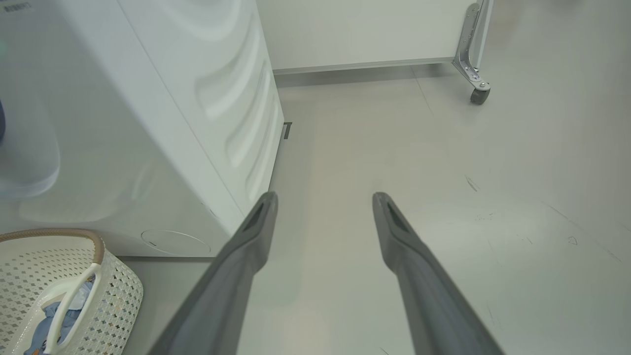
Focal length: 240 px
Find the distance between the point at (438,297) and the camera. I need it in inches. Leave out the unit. 2.5
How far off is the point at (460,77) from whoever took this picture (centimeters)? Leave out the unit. 87.4
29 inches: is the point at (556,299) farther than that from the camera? No
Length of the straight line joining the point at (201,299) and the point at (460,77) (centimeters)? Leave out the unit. 109.8
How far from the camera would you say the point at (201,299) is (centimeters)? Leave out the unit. 6.2
